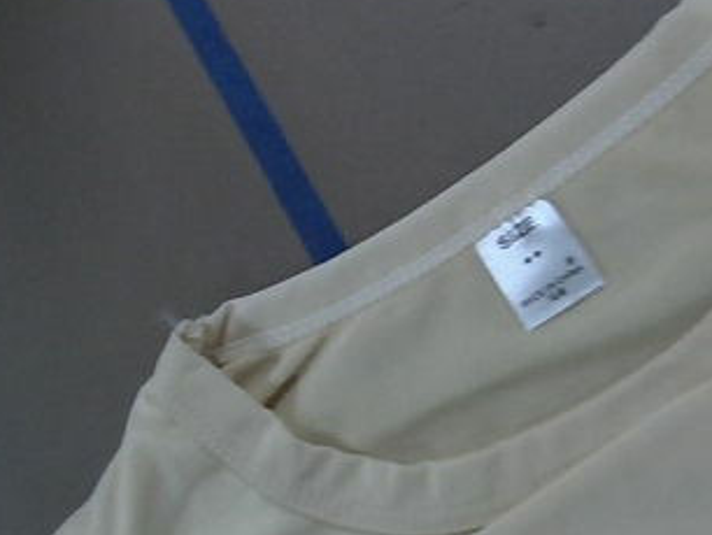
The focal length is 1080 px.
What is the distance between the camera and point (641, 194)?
0.253m

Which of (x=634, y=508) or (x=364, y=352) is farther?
(x=364, y=352)

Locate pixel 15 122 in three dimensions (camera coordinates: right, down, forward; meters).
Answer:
(-0.104, -0.044, 0.327)

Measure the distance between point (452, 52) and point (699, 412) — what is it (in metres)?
0.108

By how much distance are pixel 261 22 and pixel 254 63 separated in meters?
0.012

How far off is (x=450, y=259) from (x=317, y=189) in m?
0.043

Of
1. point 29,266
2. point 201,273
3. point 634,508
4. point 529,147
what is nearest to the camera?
point 634,508

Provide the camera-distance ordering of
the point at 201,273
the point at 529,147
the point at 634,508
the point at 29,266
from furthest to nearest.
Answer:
the point at 29,266 > the point at 201,273 > the point at 529,147 > the point at 634,508

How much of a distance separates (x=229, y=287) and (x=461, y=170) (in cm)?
7.0

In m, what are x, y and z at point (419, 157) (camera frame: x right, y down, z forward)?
(0.016, -0.028, 0.276)

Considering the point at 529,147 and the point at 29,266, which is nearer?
the point at 529,147

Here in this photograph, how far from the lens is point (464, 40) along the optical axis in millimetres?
277

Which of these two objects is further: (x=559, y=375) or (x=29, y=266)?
(x=29, y=266)

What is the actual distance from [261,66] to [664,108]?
0.354ft

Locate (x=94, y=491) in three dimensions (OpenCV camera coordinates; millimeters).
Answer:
(-73, 63, 294)

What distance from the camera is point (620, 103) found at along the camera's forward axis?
25.8 centimetres

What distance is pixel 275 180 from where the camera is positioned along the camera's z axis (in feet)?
0.954

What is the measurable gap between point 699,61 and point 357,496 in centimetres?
13.0

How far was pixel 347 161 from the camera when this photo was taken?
284 mm

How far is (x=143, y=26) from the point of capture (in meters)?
0.315

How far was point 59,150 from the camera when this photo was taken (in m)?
0.319

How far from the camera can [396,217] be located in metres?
0.276

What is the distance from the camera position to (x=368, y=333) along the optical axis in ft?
0.889
